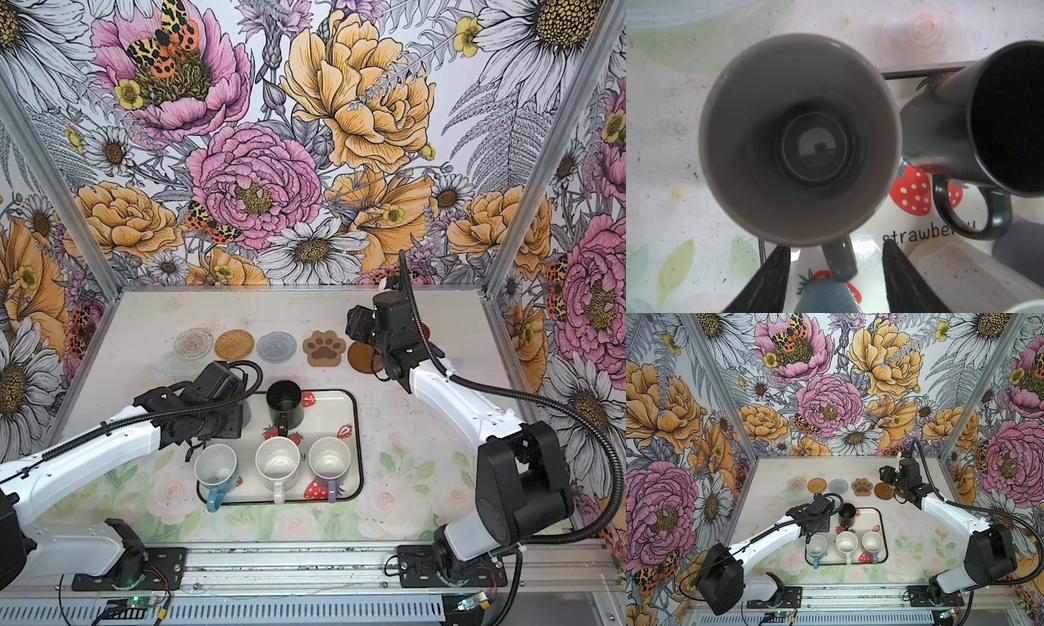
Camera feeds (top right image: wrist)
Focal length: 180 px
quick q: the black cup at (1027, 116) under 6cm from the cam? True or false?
False
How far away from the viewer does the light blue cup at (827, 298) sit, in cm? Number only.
15.4
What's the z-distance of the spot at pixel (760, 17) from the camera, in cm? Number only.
18.1
